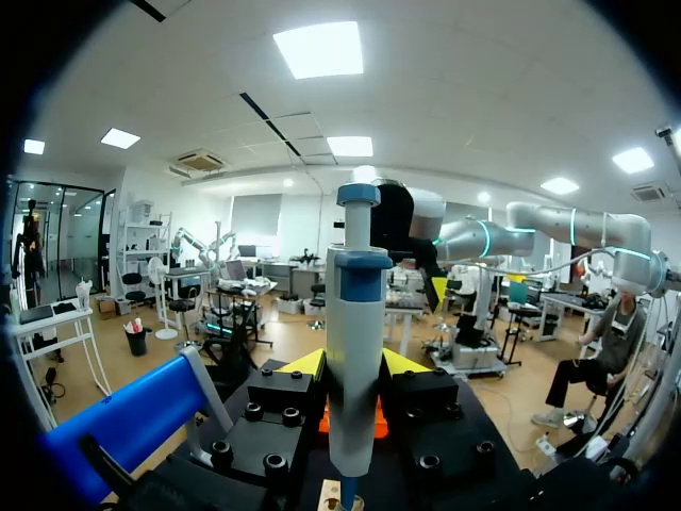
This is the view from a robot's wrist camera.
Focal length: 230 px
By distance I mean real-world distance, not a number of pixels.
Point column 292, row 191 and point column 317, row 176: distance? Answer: 1.30 metres.
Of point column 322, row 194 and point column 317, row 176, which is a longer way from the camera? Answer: Point column 322, row 194.
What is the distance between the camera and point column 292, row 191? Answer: 5.06 metres.
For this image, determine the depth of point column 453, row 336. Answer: 2.19 metres.
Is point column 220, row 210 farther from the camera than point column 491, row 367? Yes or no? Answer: Yes.
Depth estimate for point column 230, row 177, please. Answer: 3.73 metres.
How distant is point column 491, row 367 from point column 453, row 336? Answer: 0.56 metres.
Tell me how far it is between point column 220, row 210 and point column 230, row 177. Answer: 2.08 metres.
